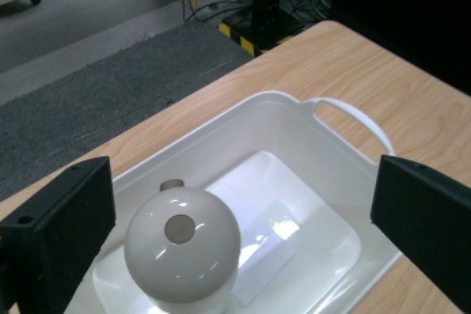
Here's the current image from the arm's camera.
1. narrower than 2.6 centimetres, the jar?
nope
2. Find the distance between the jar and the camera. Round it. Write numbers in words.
fourteen centimetres
